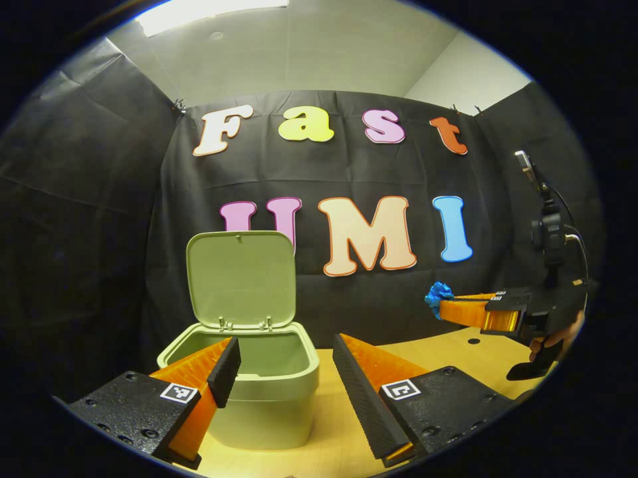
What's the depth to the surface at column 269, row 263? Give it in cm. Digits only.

35.4

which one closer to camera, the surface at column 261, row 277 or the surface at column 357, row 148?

surface at column 261, row 277

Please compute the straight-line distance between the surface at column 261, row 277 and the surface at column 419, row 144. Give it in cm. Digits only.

87.6

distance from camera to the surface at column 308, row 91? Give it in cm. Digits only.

80.0

